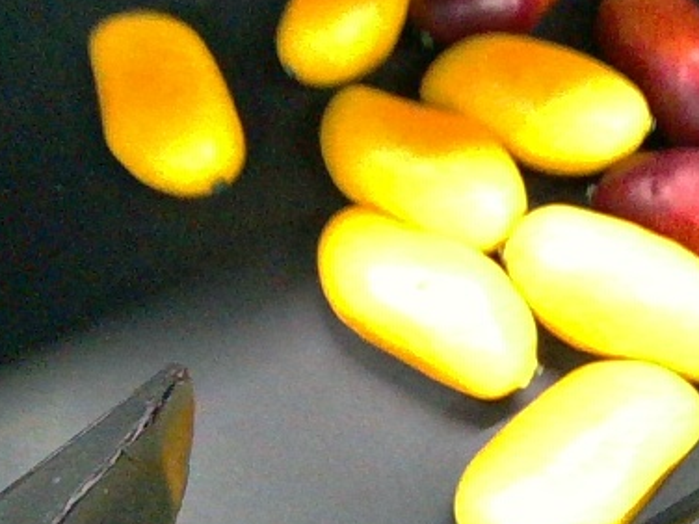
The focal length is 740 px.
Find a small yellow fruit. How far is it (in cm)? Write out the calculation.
Location: (573, 467)
Edges: (522, 408), (631, 517)
Apparent span = √((631 - 522)² + (517 - 408)²) = 154 px
True span ≈ 6.2 cm
Depth = focal length · true span / apparent span = 740 · 6.2 / 154 = 29.8 cm
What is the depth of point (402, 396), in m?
0.361
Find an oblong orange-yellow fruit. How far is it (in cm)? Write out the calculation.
Location: (168, 110)
Edges: (100, 116), (228, 91)
Apparent span = √((228 - 100)² + (116 - 91)²) = 130 px
True span ≈ 6.4 cm
Depth = focal length · true span / apparent span = 740 · 6.4 / 130 = 36.4 cm
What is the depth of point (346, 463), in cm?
34.7
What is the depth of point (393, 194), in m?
0.356
